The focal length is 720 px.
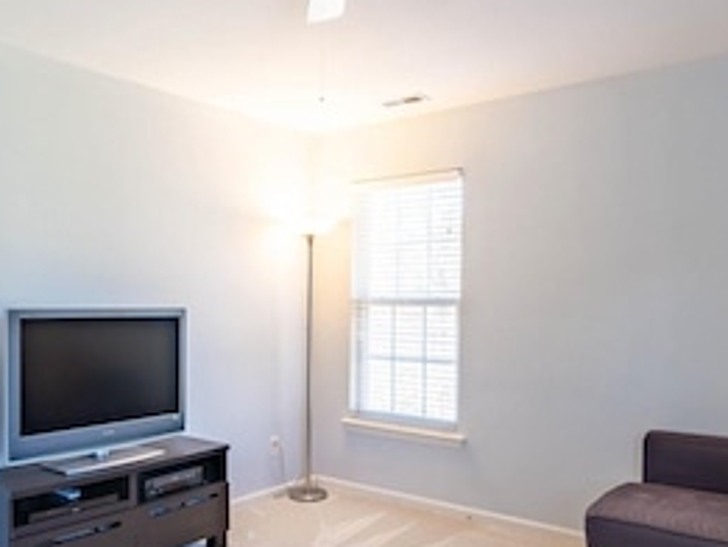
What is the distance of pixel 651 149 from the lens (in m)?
4.03

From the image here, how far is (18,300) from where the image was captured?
3294 millimetres

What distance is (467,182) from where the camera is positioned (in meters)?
4.60

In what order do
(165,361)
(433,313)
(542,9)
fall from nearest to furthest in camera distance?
(542,9), (165,361), (433,313)

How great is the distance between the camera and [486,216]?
4.52 m

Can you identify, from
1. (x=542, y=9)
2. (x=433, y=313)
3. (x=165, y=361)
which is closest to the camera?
(x=542, y=9)

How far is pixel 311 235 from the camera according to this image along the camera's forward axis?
5.16 metres

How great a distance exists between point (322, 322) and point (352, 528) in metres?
1.56

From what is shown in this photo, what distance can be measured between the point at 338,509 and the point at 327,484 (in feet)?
1.70

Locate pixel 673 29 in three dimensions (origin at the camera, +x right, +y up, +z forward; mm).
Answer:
(1311, 1048, 3456)

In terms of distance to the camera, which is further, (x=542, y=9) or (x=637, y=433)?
(x=637, y=433)

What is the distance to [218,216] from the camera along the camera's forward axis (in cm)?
446

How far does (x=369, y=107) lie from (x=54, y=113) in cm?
191

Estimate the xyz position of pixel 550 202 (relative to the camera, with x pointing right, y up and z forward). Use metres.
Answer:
(1.01, 0.38, 4.31)

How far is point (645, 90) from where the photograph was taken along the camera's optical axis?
4042 mm

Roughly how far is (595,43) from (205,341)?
2629 millimetres

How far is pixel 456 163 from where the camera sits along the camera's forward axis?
4.63m

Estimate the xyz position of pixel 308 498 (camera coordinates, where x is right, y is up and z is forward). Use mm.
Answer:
(-406, -1516, 4728)

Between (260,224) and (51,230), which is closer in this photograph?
(51,230)

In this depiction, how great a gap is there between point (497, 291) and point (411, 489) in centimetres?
142

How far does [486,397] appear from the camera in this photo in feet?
14.7

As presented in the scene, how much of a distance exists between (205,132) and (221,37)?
3.78ft

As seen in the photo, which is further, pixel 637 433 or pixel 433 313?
pixel 433 313
